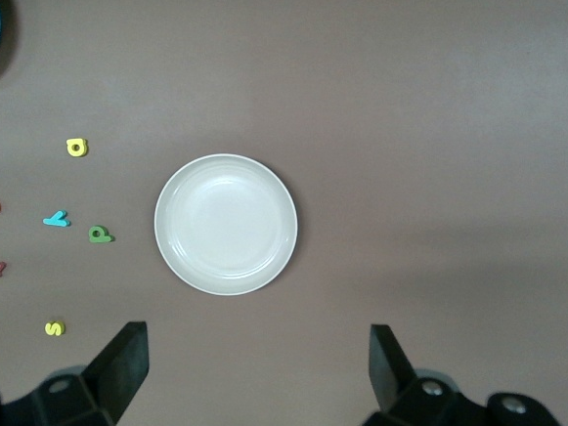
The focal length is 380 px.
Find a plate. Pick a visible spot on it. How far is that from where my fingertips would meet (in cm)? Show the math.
Where the fingertips would meet: at (262, 332), depth ≈ 16.4 cm
Plate: at (224, 215), depth ≈ 53.8 cm
Ahead = object depth − fingertip depth = 53.8 − 16.4 = 37.4 cm
Right of the fingertips ≈ -7.8 cm
Down from the fingertips ≈ -3.1 cm
Straight-line distance = √(ahead² + right² + down²) = √(37.4² + (-7.8)² + (-3.1)²) = 38.3 cm
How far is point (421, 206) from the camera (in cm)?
53.0
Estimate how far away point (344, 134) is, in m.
0.523
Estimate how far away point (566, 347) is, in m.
0.543
